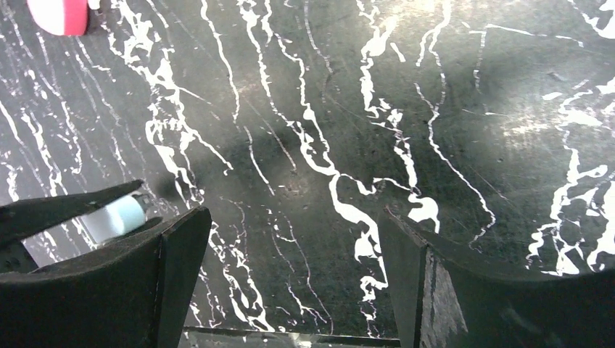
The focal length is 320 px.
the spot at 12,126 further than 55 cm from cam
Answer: nope
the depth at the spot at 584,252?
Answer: The depth of the spot at 584,252 is 16.1 cm.
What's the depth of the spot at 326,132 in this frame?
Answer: The distance from the camera to the spot at 326,132 is 19.9 cm.
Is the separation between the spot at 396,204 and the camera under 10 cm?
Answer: nope
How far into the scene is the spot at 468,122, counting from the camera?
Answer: The scene depth at the spot at 468,122 is 16.3 cm.
